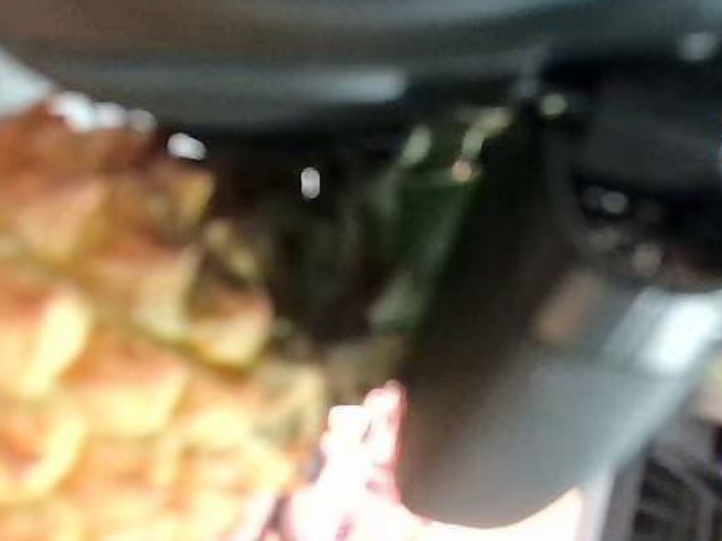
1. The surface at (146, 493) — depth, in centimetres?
It's roughly 8.9 centimetres from the lens.
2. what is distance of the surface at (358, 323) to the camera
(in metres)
About 0.097 metres from the camera.
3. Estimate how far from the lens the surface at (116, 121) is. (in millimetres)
89 millimetres, roughly.
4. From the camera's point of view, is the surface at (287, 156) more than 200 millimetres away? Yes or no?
No
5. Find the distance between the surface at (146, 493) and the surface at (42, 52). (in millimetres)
Around 71 millimetres, point to point.
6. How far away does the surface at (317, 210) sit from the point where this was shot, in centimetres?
It's about 9.3 centimetres away.
